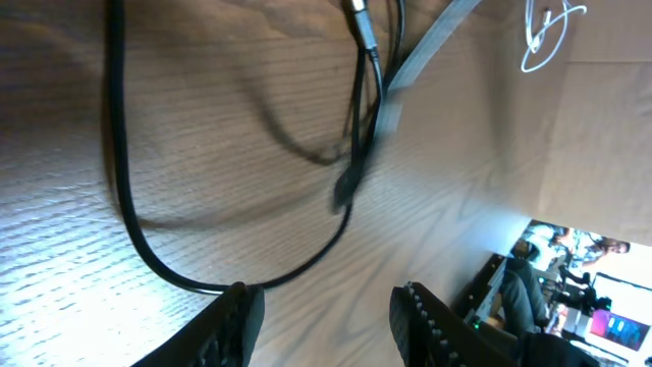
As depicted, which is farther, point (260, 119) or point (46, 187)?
point (260, 119)

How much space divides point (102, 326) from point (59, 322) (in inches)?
0.60

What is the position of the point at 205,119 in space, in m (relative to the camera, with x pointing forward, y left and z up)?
(0.142, 0.053, 0.028)

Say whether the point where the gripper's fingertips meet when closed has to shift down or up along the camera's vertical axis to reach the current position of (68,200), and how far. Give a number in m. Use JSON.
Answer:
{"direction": "up", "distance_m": 0.028}

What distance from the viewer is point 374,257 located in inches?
11.07

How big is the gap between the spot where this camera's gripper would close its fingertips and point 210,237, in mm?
83

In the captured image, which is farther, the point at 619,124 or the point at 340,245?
the point at 619,124

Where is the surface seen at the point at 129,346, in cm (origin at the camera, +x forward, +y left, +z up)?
(14.0, 8.5, -6.9)

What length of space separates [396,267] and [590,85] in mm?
743

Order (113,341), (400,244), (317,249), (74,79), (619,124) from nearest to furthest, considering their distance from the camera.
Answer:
(74,79), (113,341), (317,249), (400,244), (619,124)

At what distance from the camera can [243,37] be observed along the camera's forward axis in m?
0.15

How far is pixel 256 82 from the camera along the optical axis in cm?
15.6

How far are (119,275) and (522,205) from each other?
791 millimetres

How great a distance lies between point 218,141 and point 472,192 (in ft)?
1.24

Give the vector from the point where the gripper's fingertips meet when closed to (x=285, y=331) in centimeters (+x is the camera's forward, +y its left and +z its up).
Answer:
(12.1, 2.7, -6.3)

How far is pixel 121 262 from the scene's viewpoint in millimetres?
130

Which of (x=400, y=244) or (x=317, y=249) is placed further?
(x=400, y=244)

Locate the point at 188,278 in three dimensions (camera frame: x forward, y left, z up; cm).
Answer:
(15.4, 6.5, -4.4)

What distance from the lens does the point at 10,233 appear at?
103 millimetres

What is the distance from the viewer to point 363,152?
9.23 inches

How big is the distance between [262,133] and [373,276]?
177 mm

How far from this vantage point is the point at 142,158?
12.7cm

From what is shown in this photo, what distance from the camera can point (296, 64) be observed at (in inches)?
6.78

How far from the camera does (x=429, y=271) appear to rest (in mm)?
389

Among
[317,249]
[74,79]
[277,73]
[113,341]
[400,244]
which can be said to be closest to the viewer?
[74,79]

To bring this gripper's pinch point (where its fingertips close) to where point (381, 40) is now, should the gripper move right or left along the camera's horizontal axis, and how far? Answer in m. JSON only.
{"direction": "right", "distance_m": 0.036}

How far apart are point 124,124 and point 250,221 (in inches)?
2.96
